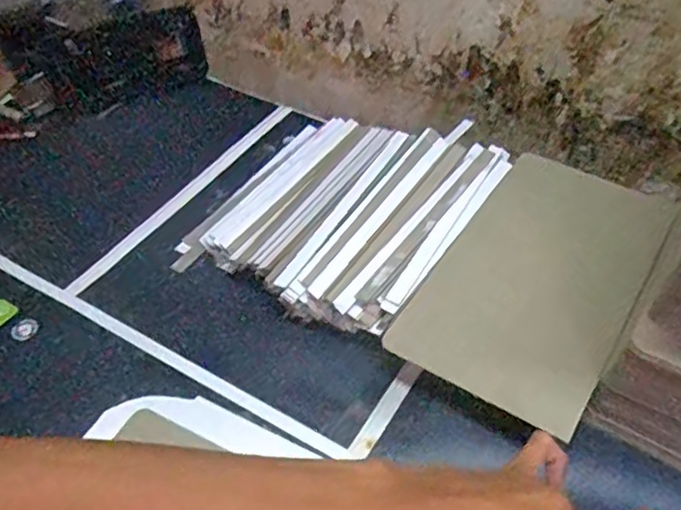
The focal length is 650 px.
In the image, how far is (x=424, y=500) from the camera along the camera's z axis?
1.059ft

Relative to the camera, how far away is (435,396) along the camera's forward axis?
48.5cm

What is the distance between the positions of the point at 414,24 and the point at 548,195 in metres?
0.230

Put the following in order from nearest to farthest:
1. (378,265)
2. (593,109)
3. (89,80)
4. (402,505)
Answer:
1. (402,505)
2. (378,265)
3. (593,109)
4. (89,80)

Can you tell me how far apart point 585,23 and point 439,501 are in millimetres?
460

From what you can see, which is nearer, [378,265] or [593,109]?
[378,265]

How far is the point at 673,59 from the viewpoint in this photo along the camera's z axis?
1.860 feet

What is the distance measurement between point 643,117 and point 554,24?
123 millimetres

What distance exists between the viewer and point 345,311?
0.490 metres

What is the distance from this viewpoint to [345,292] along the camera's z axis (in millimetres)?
492

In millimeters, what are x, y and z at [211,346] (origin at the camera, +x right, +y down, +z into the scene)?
(-103, 73, 519)

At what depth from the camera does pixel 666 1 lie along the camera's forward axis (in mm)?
543

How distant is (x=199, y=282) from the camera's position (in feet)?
1.850

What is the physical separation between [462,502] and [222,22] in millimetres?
659

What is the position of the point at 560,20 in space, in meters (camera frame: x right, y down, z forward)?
(0.203, -0.216, 0.599)

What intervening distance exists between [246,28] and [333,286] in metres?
0.428

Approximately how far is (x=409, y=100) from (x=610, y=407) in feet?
1.376

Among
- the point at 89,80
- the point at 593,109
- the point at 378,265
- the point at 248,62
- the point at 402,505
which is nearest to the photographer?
the point at 402,505

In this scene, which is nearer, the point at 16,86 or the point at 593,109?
the point at 593,109

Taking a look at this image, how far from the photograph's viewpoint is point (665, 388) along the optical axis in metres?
0.416

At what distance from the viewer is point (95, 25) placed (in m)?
0.719

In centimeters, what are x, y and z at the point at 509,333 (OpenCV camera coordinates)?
(15.5, 7.2, 58.8)
